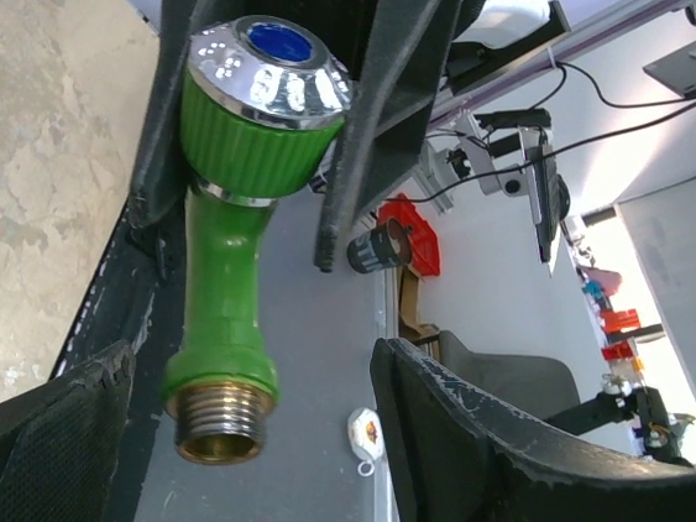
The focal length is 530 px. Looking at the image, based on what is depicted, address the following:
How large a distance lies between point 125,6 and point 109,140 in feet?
0.75

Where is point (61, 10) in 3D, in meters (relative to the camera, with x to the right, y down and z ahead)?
(-0.325, -0.284, 0.565)

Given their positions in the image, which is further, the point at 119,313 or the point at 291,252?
the point at 291,252

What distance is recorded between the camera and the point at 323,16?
6.69 inches

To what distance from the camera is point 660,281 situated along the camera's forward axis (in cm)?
267.4

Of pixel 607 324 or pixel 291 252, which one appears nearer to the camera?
pixel 291 252

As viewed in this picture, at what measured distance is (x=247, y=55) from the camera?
0.11m

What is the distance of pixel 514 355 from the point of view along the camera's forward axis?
8.475 feet

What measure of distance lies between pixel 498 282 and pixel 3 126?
2635 millimetres

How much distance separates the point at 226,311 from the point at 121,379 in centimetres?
3.0

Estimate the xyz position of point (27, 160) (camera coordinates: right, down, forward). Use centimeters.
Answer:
(-29.9, -9.4, 46.4)

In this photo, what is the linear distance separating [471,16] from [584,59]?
70.4cm

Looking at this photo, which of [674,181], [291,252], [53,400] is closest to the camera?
[53,400]

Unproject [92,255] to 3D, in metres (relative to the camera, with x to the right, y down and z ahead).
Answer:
(-0.250, -0.005, 0.494)

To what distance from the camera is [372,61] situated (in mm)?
130

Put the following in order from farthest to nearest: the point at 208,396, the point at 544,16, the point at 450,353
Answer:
the point at 450,353
the point at 544,16
the point at 208,396

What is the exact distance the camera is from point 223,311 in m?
0.12

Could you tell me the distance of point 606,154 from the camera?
271.3 centimetres

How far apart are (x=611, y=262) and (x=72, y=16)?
9.212 feet

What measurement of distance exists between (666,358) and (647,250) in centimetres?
55.6

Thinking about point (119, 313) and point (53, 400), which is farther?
point (119, 313)

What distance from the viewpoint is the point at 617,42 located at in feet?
3.05

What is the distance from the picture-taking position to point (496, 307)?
2790mm
